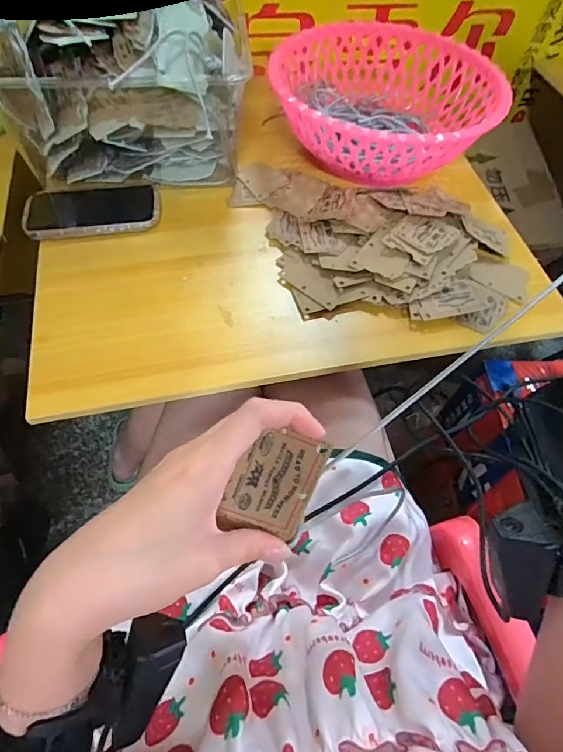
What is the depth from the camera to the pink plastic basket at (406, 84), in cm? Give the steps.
Edge pixels: (271, 88), (512, 90)
Real size across the line of sight ~ 33.5 cm
Apparent size = sqrt((512 - 271)**2 + (90 - 88)**2) = 241 px
Focal length ~ 440 px
Distance from the camera = focal length * real size / apparent size = 440 * 33.5 / 241 = 61.2 cm
